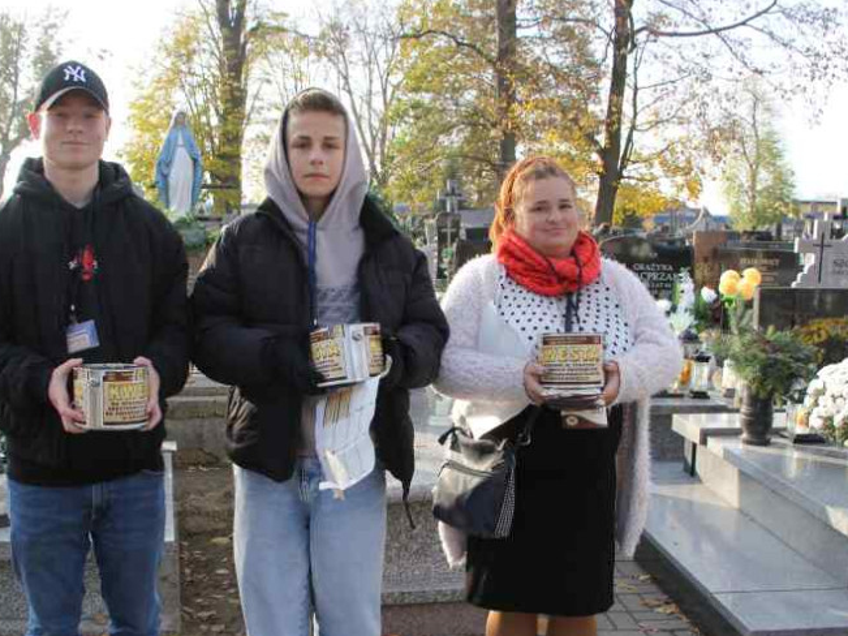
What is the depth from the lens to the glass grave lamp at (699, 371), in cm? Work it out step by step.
Opposite edges: (702, 351), (699, 398)
True span parallel to the image plane ≈ 37.5 cm
Span in the image = √((702 − 699)² + (398 − 351)²) = 47 px
Focal length ≈ 990 px
Depth = focal length × true span / span in the image = 990 × 37.5 / 47 = 789.9 cm
